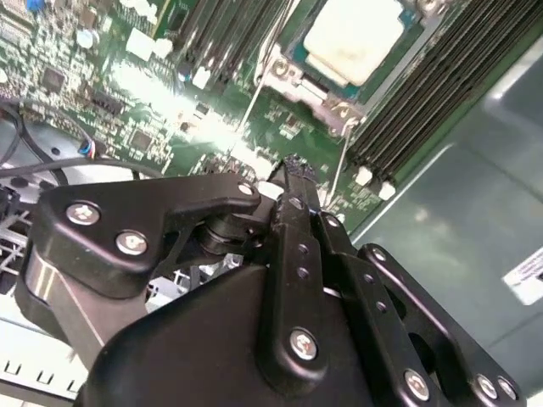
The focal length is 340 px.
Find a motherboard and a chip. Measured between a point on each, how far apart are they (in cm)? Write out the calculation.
Motherboard: pixel (185, 86), depth ~ 19.9 cm
Chip: pixel (53, 80), depth ~ 19.4 cm
Gap in the image plane ~ 7.6 cm
Depth gap = 19.9 - 19.4 = 0.5 cm
Distance = sqrt(gap in the image plane**2 + depth gap**2) = sqrt(7.6**2 + 0.5**2) = 7.6 cm
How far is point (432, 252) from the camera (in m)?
0.185
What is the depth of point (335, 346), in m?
0.075
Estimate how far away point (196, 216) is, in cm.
9.6
